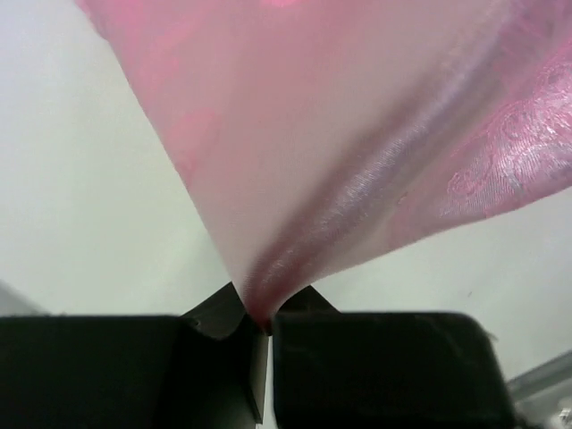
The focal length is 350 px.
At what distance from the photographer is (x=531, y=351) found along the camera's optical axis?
0.261 m

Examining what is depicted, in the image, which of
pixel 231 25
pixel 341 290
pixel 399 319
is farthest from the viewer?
pixel 341 290

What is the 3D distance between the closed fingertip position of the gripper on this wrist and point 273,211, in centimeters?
8.6

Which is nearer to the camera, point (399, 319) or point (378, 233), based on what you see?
point (399, 319)

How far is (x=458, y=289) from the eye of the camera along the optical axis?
0.251 metres

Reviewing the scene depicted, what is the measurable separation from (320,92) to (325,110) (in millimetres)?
11

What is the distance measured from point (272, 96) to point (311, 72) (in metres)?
0.028

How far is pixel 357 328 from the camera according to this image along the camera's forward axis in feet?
0.109

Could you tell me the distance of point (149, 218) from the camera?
285mm

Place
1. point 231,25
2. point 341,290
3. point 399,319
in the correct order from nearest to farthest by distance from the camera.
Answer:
point 399,319
point 231,25
point 341,290

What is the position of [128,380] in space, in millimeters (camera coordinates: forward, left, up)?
(30, 14, -14)

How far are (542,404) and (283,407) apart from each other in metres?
0.343

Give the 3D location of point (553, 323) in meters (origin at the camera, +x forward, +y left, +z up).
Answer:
(0.246, -0.189, -0.075)

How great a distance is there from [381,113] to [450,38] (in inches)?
1.91

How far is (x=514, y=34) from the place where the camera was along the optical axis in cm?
16.7

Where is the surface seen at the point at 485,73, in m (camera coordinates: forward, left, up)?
(0.177, -0.101, 0.075)

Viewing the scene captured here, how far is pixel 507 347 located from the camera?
0.265 meters

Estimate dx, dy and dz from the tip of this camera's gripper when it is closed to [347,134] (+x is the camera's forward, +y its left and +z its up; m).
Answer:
(0.055, -0.040, 0.066)

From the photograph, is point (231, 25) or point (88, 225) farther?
point (88, 225)

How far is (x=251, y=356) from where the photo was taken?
6.1 centimetres

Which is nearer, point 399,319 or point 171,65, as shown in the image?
point 399,319

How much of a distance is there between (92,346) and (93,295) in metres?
0.369

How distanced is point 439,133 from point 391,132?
26mm

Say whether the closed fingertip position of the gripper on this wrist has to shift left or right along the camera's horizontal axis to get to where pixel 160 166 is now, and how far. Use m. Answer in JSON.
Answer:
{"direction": "left", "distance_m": 0.090}

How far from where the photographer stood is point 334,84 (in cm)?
19.9

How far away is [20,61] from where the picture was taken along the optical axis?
24.5 cm

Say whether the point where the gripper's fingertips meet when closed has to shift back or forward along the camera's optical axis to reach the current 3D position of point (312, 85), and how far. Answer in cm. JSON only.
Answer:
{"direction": "forward", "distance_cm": 5.3}
